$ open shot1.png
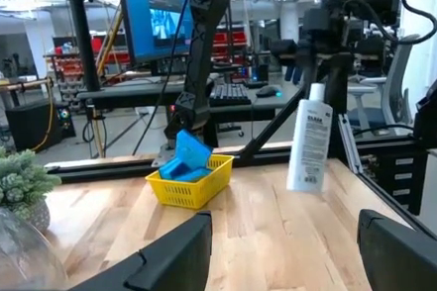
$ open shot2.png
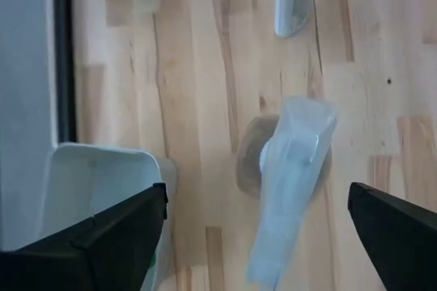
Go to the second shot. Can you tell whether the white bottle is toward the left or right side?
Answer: Right.
